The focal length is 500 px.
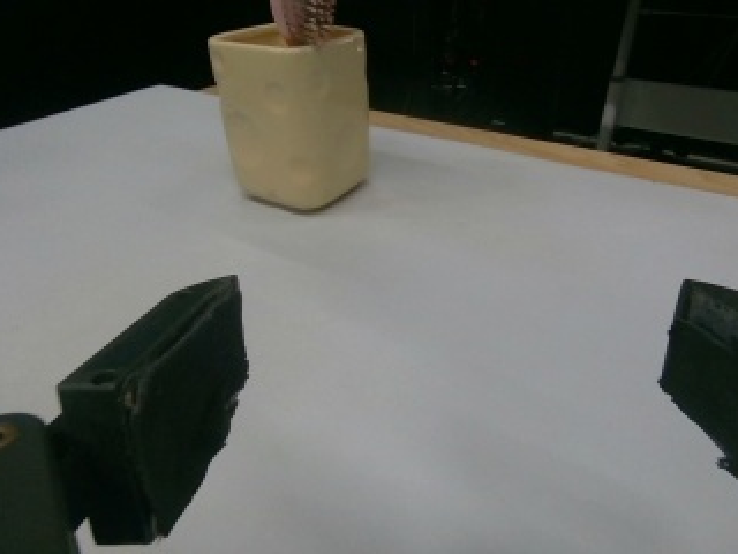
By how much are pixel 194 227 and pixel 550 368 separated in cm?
24.9

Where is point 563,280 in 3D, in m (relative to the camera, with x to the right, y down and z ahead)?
(0.112, 0.002, 0.282)

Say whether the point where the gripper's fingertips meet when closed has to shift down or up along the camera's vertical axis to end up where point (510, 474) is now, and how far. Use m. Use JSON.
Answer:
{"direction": "down", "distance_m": 0.068}

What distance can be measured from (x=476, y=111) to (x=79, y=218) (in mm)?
1750

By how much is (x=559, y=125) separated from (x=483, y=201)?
4.873 feet

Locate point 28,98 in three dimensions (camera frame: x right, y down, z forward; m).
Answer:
(-0.694, -0.367, 1.068)

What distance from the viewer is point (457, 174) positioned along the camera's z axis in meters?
0.408

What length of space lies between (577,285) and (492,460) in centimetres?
13.0

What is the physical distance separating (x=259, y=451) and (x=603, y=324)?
0.176 meters

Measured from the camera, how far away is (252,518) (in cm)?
17.9

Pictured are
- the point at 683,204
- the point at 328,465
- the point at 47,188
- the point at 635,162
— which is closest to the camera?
the point at 328,465

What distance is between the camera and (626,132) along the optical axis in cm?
154.7

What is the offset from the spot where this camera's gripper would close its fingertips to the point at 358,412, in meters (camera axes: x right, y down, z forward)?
(-0.021, 0.051, 0.103)

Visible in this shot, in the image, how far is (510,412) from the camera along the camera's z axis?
8.22 inches

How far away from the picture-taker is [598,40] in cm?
146.3

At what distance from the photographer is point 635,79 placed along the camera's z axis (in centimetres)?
145.8

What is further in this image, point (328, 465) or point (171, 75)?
point (171, 75)

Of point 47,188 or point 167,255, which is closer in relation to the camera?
point 167,255

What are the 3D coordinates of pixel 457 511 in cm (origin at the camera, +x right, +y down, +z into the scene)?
(3.2, 8.3, 17.5)

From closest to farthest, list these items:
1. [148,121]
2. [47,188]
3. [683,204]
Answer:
[683,204] < [47,188] < [148,121]

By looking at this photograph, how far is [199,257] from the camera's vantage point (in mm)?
320

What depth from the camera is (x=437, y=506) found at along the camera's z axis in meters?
0.177

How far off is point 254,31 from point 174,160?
0.150m

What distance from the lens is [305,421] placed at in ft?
0.696

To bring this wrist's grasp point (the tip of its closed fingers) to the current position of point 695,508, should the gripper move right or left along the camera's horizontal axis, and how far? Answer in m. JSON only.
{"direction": "right", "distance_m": 0.099}

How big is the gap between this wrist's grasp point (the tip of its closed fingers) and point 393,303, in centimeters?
16.2

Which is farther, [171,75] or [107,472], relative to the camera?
[171,75]
